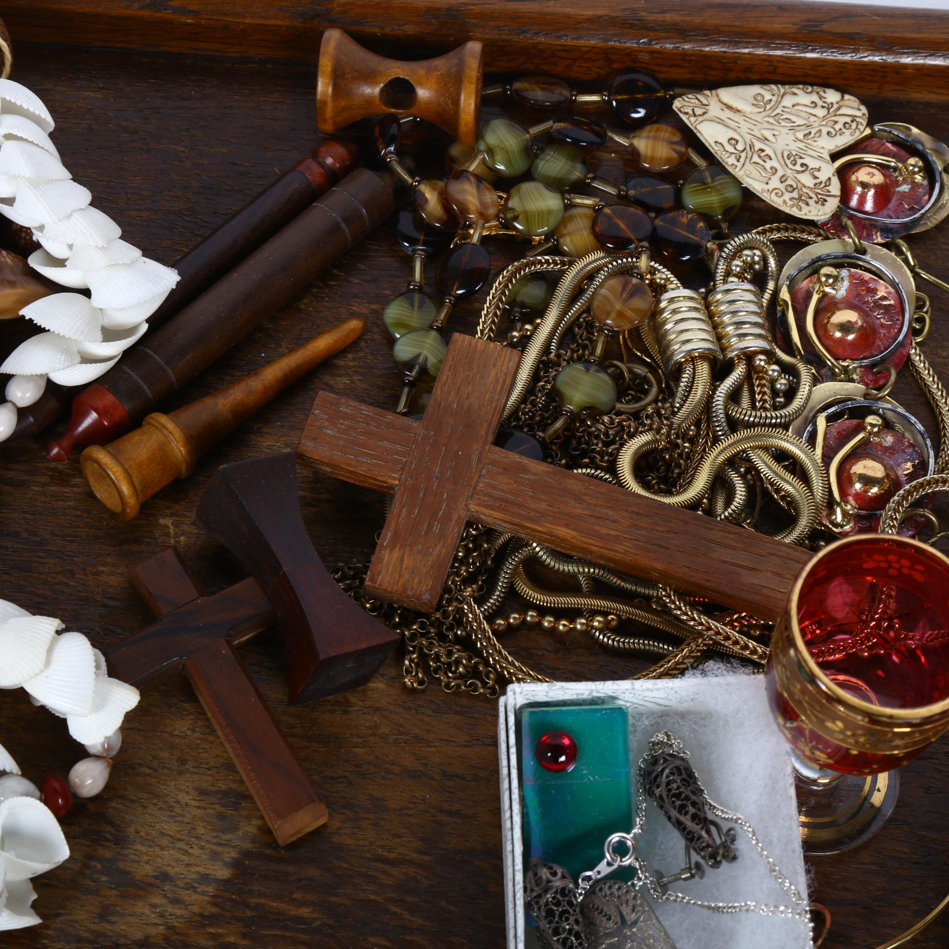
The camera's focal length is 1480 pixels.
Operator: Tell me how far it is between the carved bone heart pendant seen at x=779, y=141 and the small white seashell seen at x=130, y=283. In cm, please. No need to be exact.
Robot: The distance is about 20 cm.
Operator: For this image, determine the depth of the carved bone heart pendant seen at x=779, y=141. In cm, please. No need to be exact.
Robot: 46 cm.
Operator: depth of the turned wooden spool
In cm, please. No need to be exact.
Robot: Its depth is about 45 cm.
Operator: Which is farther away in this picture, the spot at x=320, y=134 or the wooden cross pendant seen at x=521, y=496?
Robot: The more distant is the spot at x=320, y=134.
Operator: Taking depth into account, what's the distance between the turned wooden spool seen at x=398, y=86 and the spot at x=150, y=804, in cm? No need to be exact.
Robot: That's roughly 22 cm.
